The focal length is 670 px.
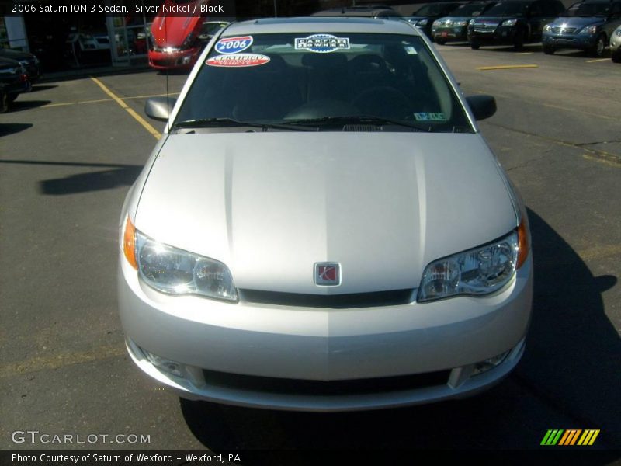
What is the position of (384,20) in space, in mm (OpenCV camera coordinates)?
(534, -1528, 4797)

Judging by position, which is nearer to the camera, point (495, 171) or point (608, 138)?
point (495, 171)

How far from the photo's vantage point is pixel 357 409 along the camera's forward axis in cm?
251

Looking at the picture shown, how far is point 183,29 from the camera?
19.4 metres

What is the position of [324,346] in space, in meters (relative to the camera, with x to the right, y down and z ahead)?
(0.05, 0.41, 2.41)

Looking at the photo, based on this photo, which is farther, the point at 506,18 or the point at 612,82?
the point at 506,18

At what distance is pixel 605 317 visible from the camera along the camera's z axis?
3.90 meters

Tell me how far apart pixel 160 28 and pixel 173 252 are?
17618mm

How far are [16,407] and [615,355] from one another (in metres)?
3.03

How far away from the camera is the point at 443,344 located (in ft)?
8.13

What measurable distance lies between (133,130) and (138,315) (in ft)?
26.5

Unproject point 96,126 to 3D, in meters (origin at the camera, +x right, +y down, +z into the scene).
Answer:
(-3.49, -1.74, 10.86)

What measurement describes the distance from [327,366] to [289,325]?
0.21m

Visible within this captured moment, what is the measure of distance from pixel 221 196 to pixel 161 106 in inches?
60.1

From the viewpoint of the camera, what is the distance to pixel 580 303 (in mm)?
4082

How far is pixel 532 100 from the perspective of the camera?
11.7m

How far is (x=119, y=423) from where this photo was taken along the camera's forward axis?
119 inches

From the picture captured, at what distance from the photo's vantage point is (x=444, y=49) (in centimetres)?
2433

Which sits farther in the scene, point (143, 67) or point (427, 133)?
point (143, 67)

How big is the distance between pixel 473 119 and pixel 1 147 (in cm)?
785

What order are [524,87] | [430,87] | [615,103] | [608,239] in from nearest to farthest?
[430,87] → [608,239] → [615,103] → [524,87]

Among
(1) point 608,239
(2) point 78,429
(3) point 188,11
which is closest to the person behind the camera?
(2) point 78,429

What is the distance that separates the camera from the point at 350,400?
252 cm
